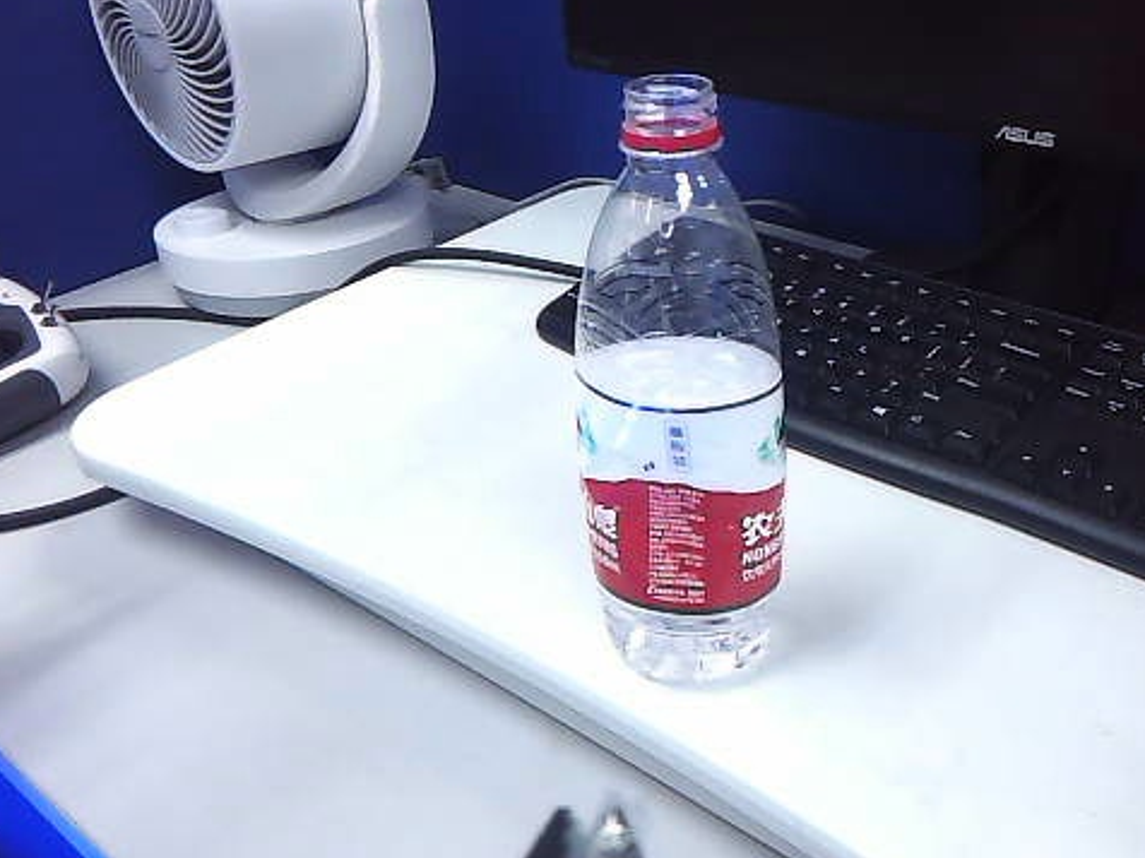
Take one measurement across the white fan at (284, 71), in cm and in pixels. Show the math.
True span ≈ 22.9 cm
Opposite edges: (134, 114), (430, 31)
Apparent span = √((430 - 134)² + (114 - 31)²) = 307 px
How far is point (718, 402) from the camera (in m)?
0.362
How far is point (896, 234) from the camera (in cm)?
77.5
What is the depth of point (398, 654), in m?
0.487
